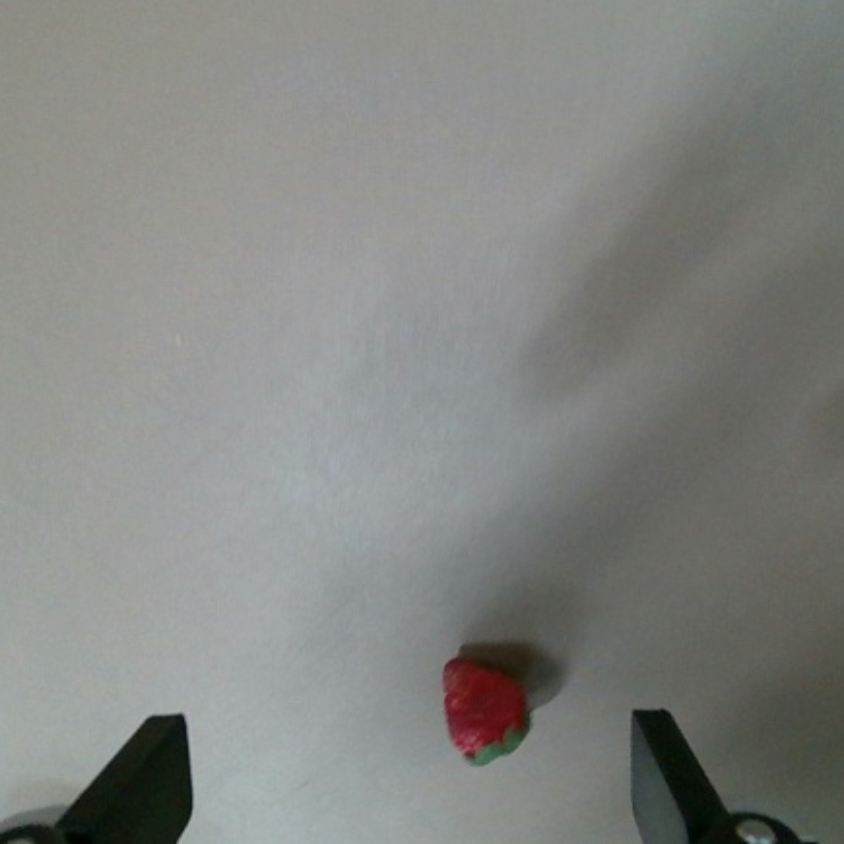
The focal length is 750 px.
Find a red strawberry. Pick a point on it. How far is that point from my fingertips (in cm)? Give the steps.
Where the fingertips would meet: pixel (411, 722), depth ≈ 16.4 cm
Red strawberry: pixel (484, 699), depth ≈ 26.4 cm
Forward = object depth − fingertip depth = 26.4 − 16.4 = 10.0 cm
Right of the fingertips ≈ 1.9 cm
Down from the fingertips ≈ 2.8 cm
Total distance = √(forward² + right² + down²) = √(10.0² + 1.9² + 2.8²) = 10.6 cm
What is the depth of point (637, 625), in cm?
25.4
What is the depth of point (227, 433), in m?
0.274
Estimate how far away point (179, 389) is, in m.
0.272
